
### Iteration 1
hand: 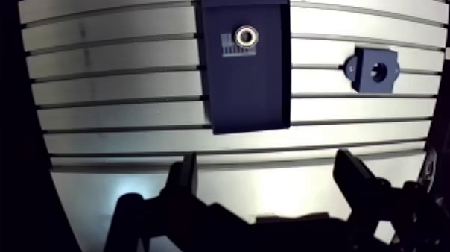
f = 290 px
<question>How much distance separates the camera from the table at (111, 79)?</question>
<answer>~43.0 cm</answer>

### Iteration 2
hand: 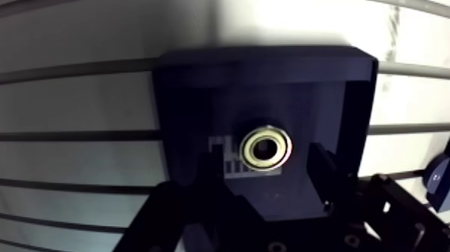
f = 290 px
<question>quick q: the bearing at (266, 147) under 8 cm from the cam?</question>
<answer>no</answer>

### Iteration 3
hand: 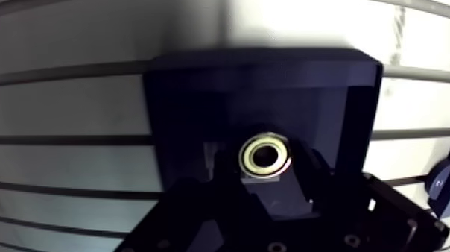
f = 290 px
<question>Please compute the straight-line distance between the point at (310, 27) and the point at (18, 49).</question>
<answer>~18.4 cm</answer>
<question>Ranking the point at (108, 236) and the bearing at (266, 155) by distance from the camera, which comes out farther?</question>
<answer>the point at (108, 236)</answer>
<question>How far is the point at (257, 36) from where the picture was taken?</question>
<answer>~15.5 cm</answer>
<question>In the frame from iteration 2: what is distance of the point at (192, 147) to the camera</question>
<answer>~18.8 cm</answer>
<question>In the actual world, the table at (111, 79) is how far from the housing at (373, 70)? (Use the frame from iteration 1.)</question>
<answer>~44.6 cm</answer>

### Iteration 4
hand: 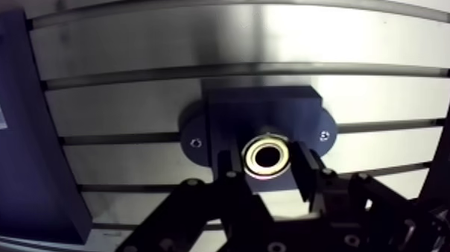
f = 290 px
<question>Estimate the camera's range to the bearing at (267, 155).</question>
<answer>~17.8 cm</answer>
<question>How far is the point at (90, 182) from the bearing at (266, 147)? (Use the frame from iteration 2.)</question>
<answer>~14.0 cm</answer>
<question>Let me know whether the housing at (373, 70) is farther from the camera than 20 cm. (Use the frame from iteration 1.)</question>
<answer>yes</answer>

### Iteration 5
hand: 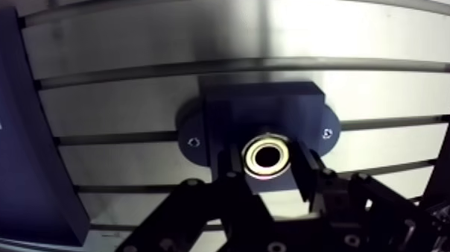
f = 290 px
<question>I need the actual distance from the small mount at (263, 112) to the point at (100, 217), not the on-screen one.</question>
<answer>~18.5 cm</answer>
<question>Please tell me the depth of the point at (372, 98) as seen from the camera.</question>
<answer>~20.0 cm</answer>

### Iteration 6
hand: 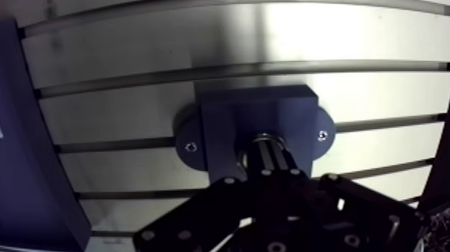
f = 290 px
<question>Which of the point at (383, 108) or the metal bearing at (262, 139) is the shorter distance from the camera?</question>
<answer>the metal bearing at (262, 139)</answer>
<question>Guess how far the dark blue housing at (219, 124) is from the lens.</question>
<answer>~17.9 cm</answer>
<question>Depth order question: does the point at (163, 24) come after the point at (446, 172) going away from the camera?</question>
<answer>no</answer>
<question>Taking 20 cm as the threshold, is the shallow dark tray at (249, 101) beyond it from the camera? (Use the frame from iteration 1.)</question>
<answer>yes</answer>
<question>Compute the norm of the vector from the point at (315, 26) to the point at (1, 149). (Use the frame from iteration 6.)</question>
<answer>~27.8 cm</answer>
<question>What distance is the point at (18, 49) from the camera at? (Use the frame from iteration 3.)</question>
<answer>~14.6 cm</answer>
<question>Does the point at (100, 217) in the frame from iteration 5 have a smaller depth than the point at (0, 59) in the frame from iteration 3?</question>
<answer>no</answer>
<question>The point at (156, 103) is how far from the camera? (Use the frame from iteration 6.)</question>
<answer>~19.7 cm</answer>
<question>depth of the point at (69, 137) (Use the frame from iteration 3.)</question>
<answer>~18.6 cm</answer>
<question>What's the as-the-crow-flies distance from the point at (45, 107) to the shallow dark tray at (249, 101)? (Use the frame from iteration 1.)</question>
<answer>~36.1 cm</answer>
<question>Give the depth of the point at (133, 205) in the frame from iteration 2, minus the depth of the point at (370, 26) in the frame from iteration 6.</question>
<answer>4.4 cm</answer>
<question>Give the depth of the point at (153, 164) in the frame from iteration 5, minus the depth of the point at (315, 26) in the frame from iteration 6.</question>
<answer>4.0 cm</answer>
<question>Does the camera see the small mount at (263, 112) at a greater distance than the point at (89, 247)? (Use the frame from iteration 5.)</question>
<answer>no</answer>
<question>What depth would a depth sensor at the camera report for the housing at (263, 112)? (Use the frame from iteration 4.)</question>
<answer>~18.1 cm</answer>
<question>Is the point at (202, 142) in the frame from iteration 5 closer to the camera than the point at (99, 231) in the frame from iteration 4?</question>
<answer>yes</answer>
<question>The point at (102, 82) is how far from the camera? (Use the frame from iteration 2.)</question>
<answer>~17.2 cm</answer>
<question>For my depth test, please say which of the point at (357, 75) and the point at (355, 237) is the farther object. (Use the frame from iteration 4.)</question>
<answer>the point at (357, 75)</answer>
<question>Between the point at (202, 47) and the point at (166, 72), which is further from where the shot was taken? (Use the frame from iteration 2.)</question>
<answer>the point at (202, 47)</answer>
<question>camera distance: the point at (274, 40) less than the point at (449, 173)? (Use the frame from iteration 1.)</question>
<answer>yes</answer>
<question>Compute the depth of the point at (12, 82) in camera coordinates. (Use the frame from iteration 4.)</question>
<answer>~18.0 cm</answer>
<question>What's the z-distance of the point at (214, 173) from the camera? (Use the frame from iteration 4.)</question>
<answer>~19.9 cm</answer>
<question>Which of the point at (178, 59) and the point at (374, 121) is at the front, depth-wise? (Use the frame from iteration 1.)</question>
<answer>the point at (178, 59)</answer>
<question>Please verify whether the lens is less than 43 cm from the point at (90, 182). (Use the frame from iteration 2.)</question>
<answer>yes</answer>
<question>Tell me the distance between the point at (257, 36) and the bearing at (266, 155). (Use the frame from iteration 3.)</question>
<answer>~7.3 cm</answer>
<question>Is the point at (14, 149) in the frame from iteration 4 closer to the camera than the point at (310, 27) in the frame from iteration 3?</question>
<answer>no</answer>
